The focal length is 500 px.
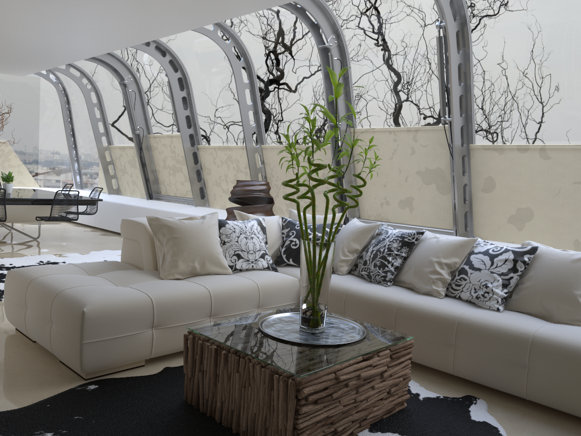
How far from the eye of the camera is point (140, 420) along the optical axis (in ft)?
8.37

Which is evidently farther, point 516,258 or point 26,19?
point 26,19

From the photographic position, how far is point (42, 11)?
5.38 m

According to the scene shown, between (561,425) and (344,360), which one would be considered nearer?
(344,360)

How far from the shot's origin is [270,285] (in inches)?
156

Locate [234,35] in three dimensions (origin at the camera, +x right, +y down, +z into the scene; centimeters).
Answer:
(-74, -240, 661)

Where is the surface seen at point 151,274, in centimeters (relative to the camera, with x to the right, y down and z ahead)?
(-106, 43, 386)

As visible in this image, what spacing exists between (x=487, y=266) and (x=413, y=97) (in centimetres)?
246

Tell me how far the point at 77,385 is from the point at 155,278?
3.36 feet

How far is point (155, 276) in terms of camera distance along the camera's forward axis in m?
3.83

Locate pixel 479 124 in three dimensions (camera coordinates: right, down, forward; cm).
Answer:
(186, -92, 497)

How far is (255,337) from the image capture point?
106 inches

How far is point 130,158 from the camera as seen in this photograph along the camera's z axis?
989 centimetres

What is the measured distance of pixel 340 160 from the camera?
6.08 m

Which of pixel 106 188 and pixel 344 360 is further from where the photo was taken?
pixel 106 188

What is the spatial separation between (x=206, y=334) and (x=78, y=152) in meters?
10.2

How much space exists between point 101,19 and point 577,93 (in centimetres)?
483

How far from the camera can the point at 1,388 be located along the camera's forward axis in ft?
9.31

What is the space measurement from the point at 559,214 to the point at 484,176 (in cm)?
77

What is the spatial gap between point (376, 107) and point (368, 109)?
0.11m

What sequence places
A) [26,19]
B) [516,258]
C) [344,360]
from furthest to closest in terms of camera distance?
[26,19]
[516,258]
[344,360]

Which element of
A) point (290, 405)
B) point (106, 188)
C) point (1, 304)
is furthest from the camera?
point (106, 188)

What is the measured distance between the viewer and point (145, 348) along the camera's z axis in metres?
3.20
